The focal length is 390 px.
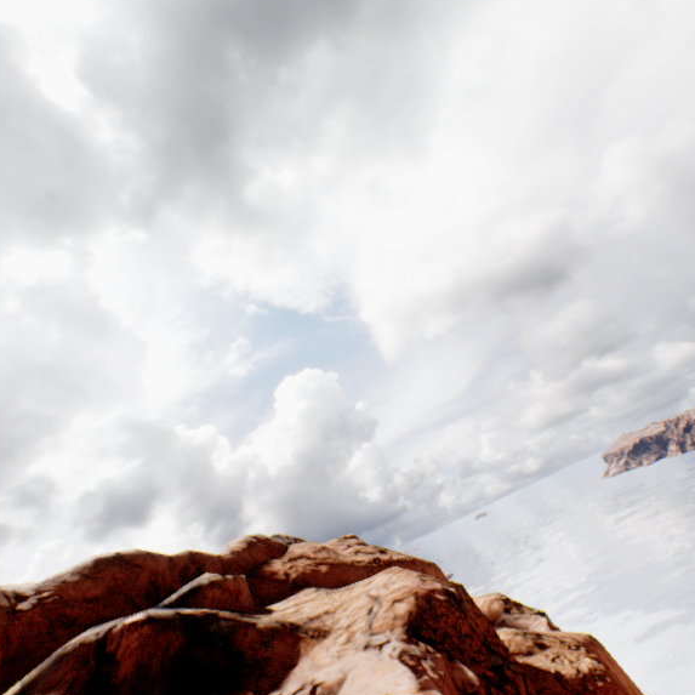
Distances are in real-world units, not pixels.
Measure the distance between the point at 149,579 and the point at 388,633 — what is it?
1426cm

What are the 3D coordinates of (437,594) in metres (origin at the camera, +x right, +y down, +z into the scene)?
(4.53, 12.93, 19.42)

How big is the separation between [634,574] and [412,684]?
88.7m

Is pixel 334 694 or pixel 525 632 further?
pixel 525 632

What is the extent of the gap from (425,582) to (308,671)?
8387 mm

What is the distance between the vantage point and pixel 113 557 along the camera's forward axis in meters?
22.0

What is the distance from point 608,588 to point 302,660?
85.2m

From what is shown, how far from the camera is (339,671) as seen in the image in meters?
15.3

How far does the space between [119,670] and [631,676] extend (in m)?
61.1

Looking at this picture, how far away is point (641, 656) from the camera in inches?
1956

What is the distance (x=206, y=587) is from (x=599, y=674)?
22.3m

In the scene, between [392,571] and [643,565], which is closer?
[392,571]

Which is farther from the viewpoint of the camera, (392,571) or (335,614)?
(392,571)

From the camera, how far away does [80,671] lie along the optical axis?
14.4m

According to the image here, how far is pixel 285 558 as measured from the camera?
103 feet

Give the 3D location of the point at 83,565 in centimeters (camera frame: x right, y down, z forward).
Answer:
(-1513, 1274, 2106)

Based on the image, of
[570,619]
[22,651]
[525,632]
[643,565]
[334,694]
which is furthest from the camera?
[643,565]

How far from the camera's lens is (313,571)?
97.3ft

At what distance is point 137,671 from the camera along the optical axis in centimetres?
1488

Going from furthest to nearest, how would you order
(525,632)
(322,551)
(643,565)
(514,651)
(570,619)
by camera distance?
1. (643,565)
2. (570,619)
3. (322,551)
4. (525,632)
5. (514,651)

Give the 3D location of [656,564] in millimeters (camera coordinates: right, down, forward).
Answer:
(59704, 43181, 75314)

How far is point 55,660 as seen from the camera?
14801 millimetres

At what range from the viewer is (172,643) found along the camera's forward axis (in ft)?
51.9
